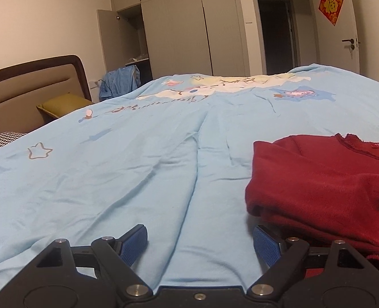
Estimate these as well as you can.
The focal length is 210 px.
Please identify which of the olive pillow at (63,103) and the white door at (340,37) is nearest the camera. Answer: The olive pillow.
Please identify which of the spot at (240,50) and the spot at (140,35) is nearest the camera. Answer: The spot at (240,50).
Please identify which of the dark doorway at (277,33) and the grey wardrobe at (175,30) is nearest the camera. Answer: The grey wardrobe.
Please identify which of the spot at (348,231) and the spot at (131,78) is nearest the camera. Answer: The spot at (348,231).
Please identify which of the spot at (309,200) and the spot at (295,126) is nearest the camera. Answer: The spot at (309,200).
How far is the dark doorway at (277,33) from the white door at (340,37) in cm? Answer: 219 cm.
